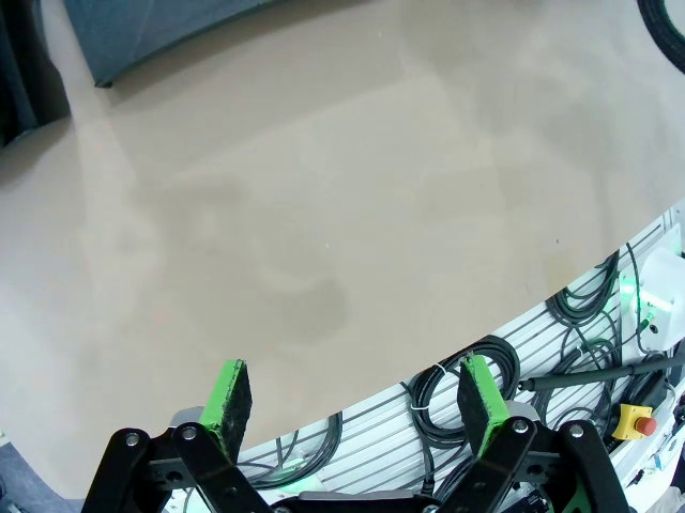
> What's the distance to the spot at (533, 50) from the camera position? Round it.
Around 29 cm
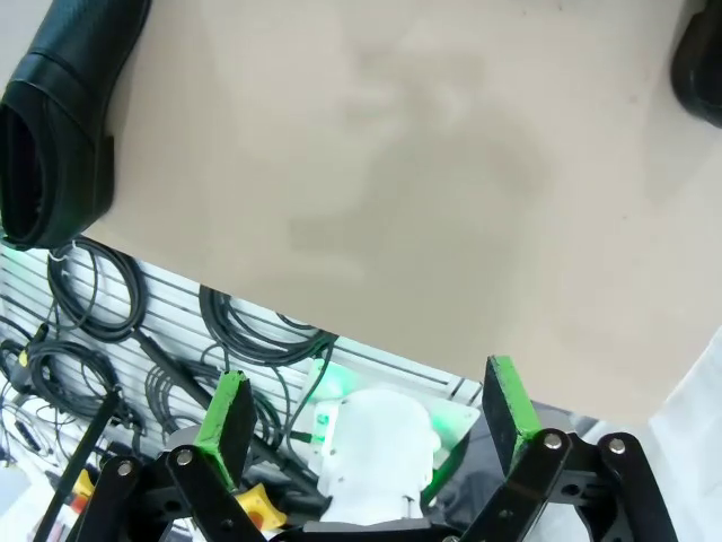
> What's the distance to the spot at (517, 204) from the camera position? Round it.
Around 27 cm
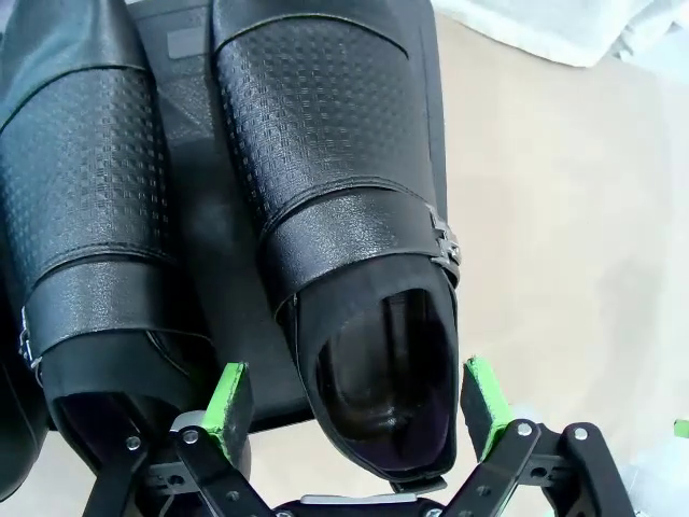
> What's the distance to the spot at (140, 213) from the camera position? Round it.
Around 12 cm
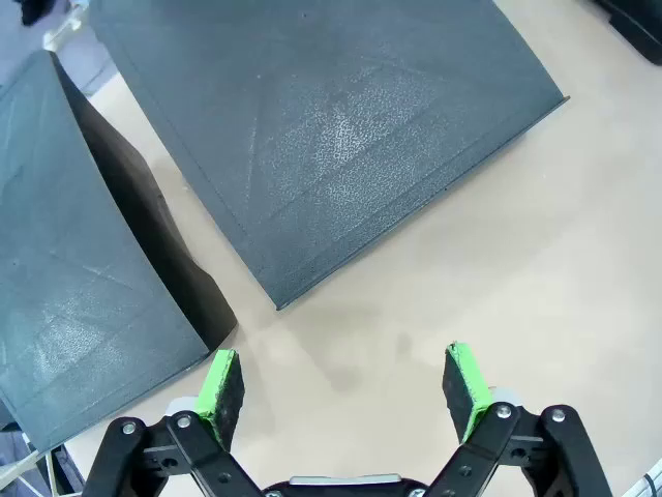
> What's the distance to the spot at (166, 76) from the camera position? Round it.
Around 18 cm
